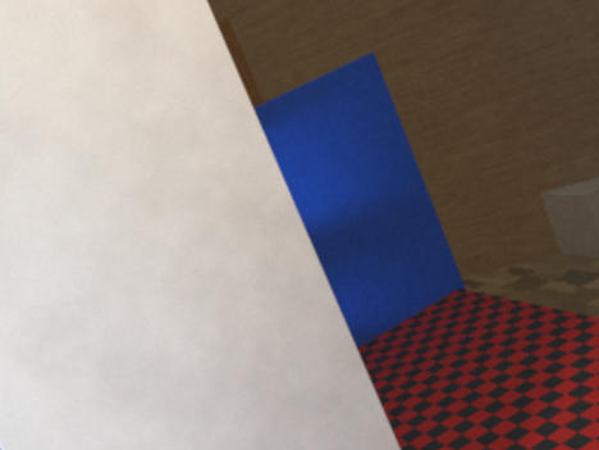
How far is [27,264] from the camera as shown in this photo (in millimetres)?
572

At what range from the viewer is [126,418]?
23.87 inches

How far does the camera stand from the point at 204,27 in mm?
657

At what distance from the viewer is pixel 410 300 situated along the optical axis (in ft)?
4.836

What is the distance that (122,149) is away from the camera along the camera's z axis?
615mm

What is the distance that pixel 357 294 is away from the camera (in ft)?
4.702

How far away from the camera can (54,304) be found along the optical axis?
581 mm

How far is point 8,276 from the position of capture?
0.564 m

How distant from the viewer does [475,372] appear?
1.183 meters
